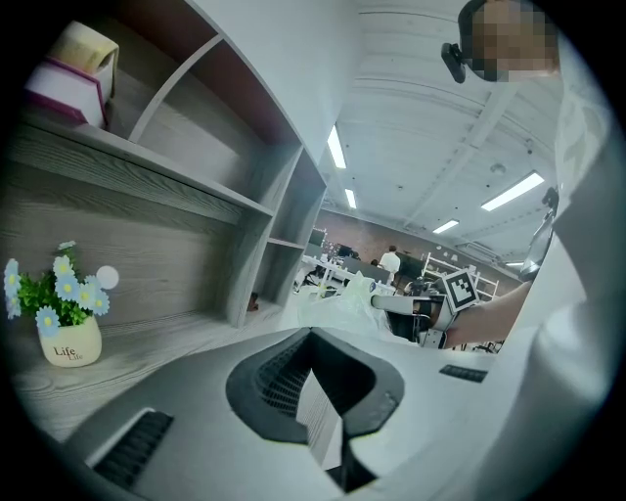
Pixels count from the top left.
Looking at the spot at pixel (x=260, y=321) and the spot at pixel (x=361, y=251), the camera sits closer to the spot at pixel (x=260, y=321).
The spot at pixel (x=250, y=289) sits 0.374 metres from the camera.
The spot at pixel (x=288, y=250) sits 0.627 metres from the camera.
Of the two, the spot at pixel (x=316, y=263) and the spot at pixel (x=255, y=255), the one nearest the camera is the spot at pixel (x=255, y=255).
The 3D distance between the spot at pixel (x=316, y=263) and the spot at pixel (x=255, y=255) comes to 2.324 metres.
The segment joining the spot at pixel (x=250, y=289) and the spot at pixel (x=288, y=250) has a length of 0.279 metres.
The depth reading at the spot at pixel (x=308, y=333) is 0.098 metres.
